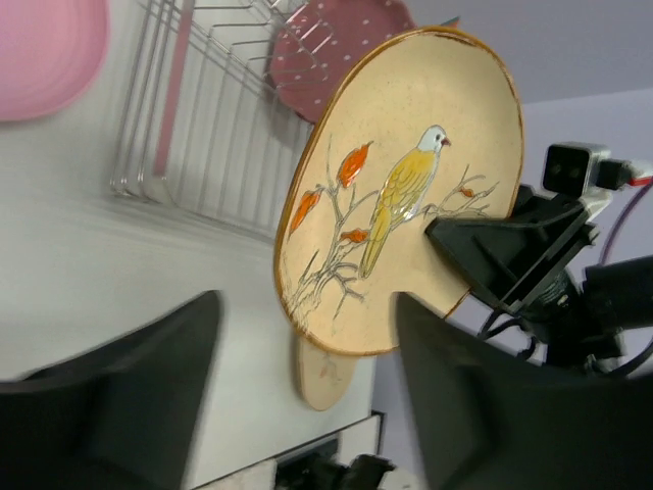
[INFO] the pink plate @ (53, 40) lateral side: left
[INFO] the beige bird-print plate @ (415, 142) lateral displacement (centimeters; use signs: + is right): +5.9
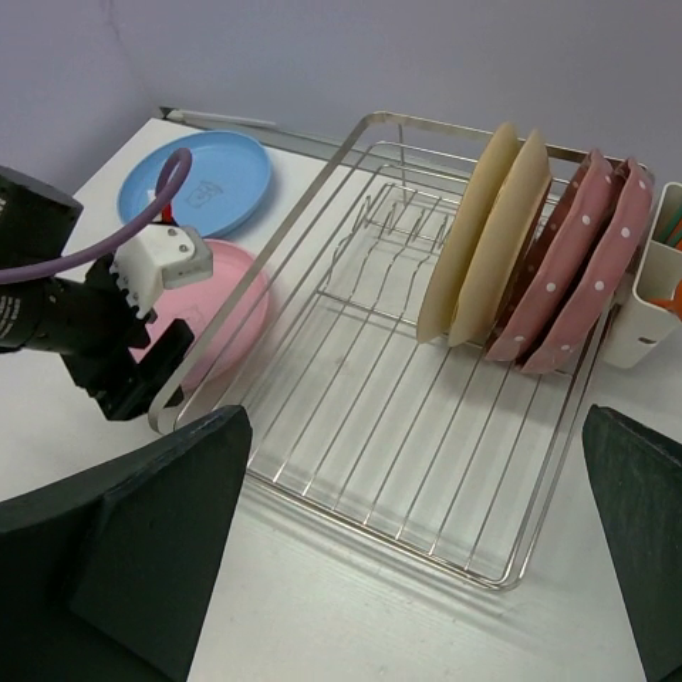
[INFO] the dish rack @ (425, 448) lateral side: right
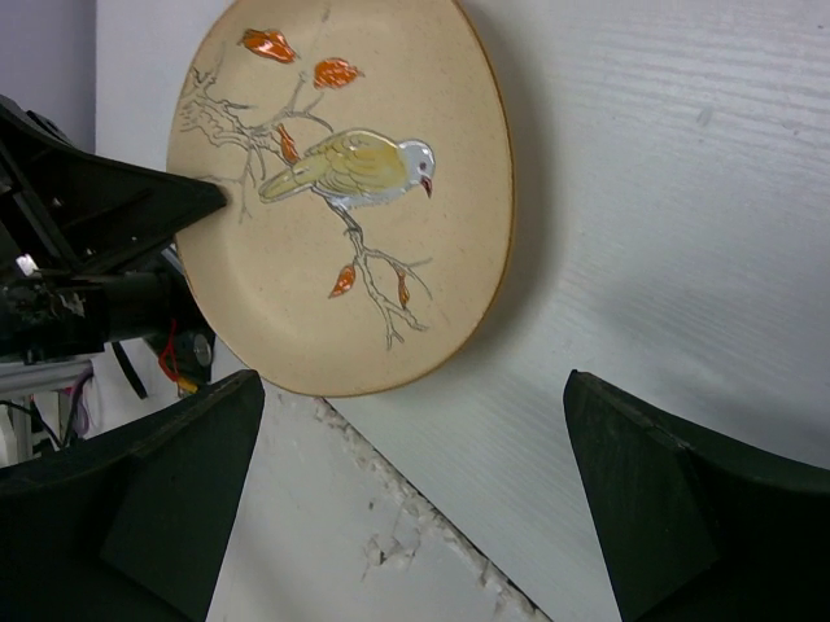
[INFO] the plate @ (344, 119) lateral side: left
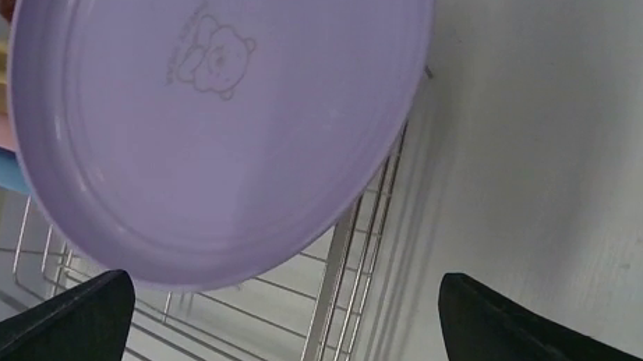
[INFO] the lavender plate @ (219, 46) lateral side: left
